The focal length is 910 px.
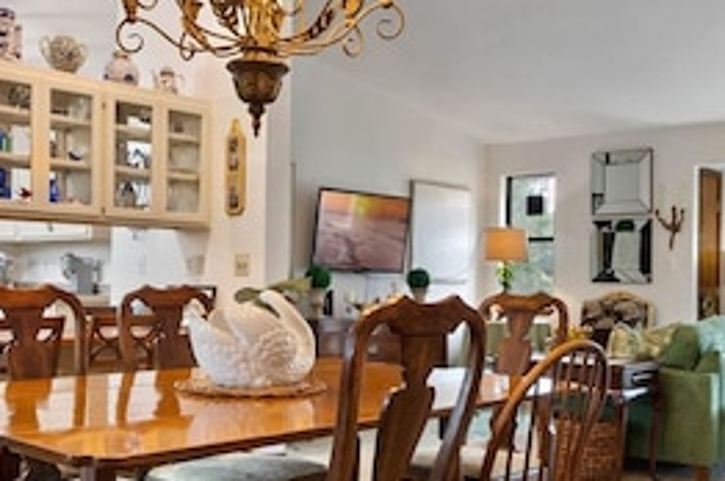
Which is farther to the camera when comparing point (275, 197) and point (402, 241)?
point (402, 241)

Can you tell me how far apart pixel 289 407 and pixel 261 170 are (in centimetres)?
317

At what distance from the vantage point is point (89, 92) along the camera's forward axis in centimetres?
492

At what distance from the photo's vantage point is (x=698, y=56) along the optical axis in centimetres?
636

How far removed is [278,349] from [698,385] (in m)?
3.29

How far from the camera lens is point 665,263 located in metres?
7.99

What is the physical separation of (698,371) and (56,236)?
472 centimetres

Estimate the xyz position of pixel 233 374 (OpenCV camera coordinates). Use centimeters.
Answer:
(-35, 37, 246)

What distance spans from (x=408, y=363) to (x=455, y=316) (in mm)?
140

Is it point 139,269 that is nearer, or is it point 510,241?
point 139,269

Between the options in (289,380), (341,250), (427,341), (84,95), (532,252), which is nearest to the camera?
(427,341)

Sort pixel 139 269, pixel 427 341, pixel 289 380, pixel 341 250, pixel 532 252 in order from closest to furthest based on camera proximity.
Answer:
1. pixel 427 341
2. pixel 289 380
3. pixel 139 269
4. pixel 341 250
5. pixel 532 252

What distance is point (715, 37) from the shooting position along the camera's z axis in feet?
19.7

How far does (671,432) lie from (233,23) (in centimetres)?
364

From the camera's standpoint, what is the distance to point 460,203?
8.82 meters

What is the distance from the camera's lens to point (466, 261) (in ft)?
29.2

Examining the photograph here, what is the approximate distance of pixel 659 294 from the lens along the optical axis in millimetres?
7995

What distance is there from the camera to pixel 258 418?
206 centimetres

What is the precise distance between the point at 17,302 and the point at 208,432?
1.21 meters

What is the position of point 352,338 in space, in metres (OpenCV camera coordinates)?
(-0.02, 0.18, 1.62)

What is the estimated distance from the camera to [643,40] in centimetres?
619

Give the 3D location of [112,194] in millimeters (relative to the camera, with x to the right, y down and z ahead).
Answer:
(-1388, -245, 5005)

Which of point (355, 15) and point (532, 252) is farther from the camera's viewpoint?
point (532, 252)
